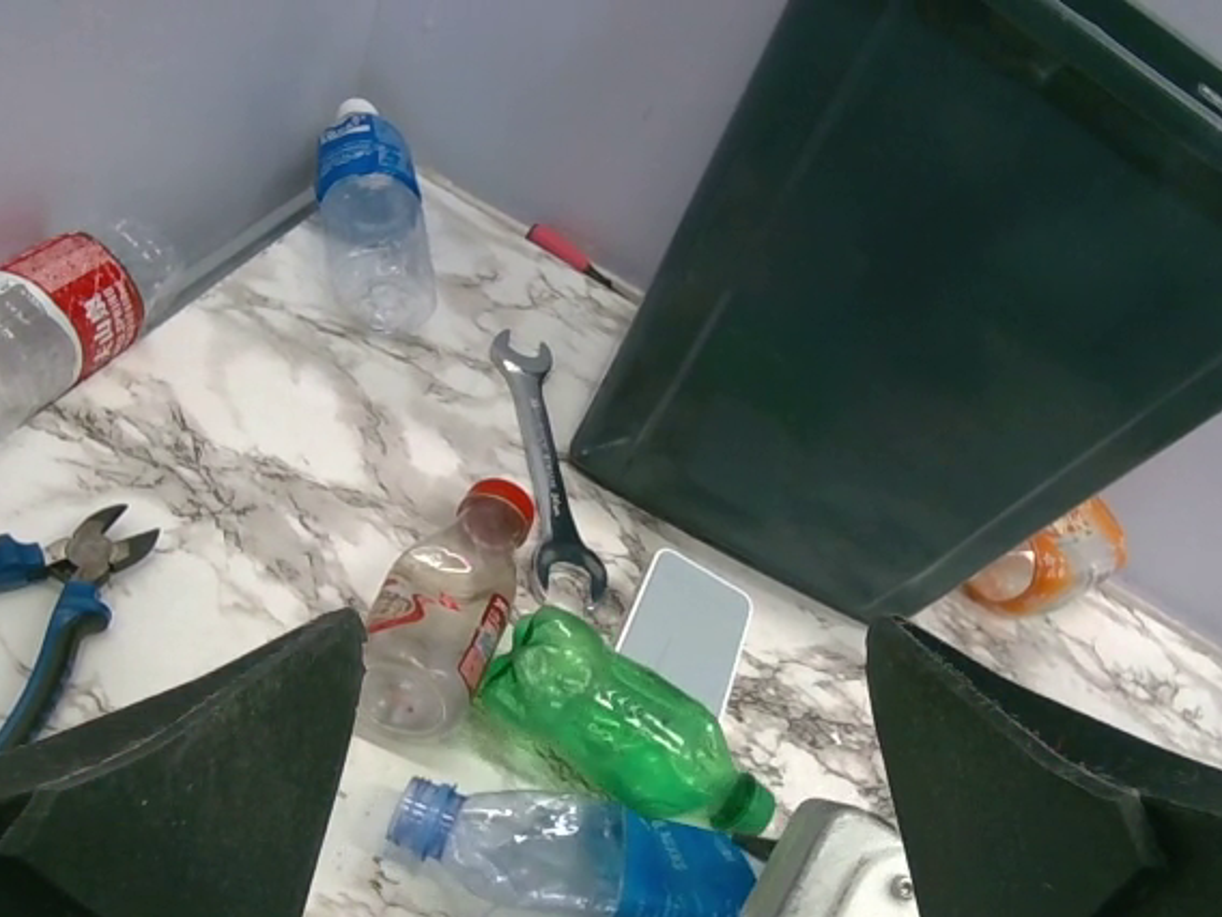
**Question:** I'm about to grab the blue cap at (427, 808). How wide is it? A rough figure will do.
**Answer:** 2 cm

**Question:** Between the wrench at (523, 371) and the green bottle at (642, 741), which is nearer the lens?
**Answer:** the green bottle

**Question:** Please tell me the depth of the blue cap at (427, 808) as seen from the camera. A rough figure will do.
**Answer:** 35 cm

